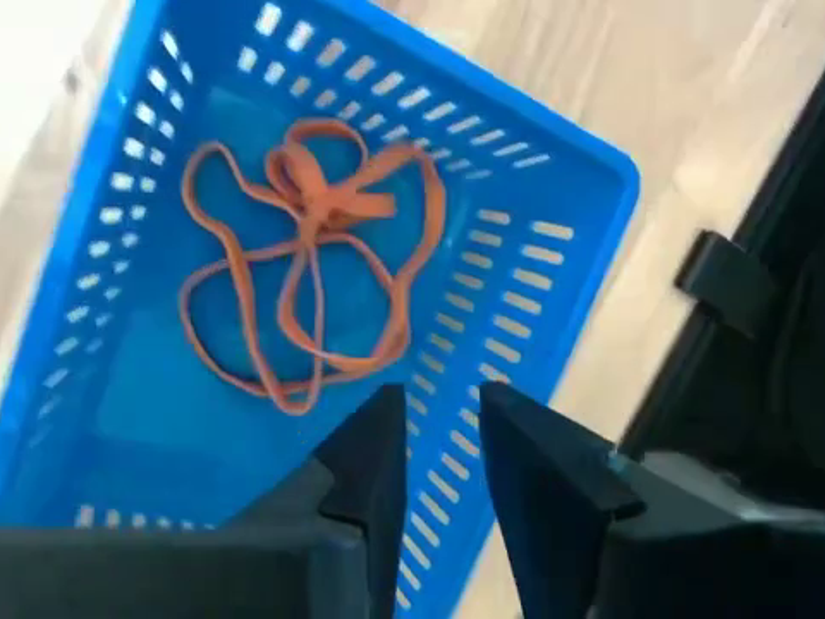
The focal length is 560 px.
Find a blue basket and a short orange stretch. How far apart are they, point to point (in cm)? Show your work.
Blue basket: at (133, 446), depth ≈ 15.9 cm
Short orange stretch: at (327, 207), depth ≈ 14.9 cm
Difference across the image ≈ 8.7 cm
Depth difference = 15.9 - 14.9 = 1.0 cm
Straight-line distance = sqrt(difference across the image^2 + depth difference^2) = sqrt(8.7^2 + 1.0^2) = 8.8 cm
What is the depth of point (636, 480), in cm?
6.6
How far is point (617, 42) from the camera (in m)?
0.18
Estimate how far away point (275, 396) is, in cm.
16.1
